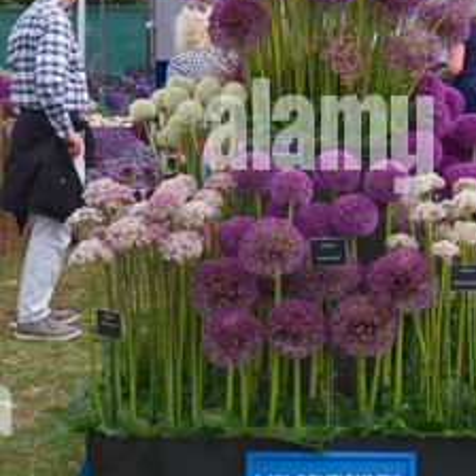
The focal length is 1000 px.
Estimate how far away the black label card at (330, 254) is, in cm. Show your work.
Edge pixels: (309, 253), (347, 253)
Actual size ≈ 7.9 cm
Apparent size = 347 - 309 = 38 px
Depth = focal length · actual size / apparent size = 1000 · 7.9 / 38 = 207.9 cm
